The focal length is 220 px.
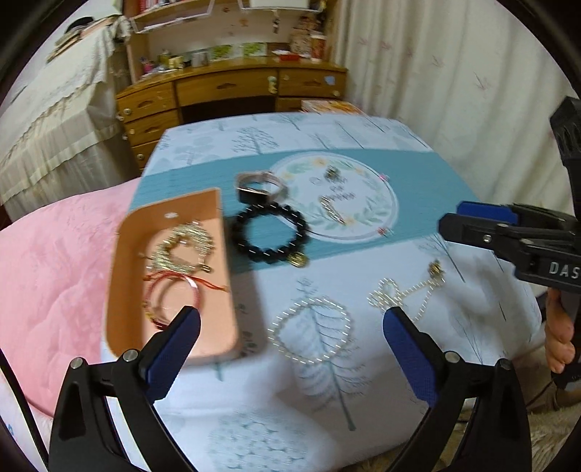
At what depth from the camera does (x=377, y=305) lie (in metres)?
0.216

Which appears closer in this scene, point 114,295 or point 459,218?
point 459,218

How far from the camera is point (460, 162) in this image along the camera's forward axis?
43.4 cm

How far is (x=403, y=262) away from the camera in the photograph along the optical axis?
24.8 centimetres

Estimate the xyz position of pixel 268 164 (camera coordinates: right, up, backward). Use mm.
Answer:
(-34, 135, -351)

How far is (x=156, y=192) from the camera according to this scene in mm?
307

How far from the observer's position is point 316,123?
1.514ft

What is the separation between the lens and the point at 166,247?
0.237 metres

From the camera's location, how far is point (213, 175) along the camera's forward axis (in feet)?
1.084

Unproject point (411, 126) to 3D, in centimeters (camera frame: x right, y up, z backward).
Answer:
(42.1, 41.1, -60.4)

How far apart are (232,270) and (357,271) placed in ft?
0.447

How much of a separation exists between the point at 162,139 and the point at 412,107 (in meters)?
0.753

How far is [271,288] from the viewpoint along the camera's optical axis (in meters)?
0.224

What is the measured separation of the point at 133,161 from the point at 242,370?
4.459 feet

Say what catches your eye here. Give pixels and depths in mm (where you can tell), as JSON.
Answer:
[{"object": "pearl bracelet", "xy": [272, 336]}, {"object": "watch", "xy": [260, 185]}, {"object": "pink quilt", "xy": [55, 272]}, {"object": "red bangle", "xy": [174, 294]}, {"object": "orange tray", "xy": [124, 272], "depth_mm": 196}, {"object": "black bead bracelet", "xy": [240, 232]}]

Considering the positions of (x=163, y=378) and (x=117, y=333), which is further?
(x=117, y=333)

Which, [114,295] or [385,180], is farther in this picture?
[385,180]

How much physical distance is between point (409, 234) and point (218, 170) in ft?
1.007
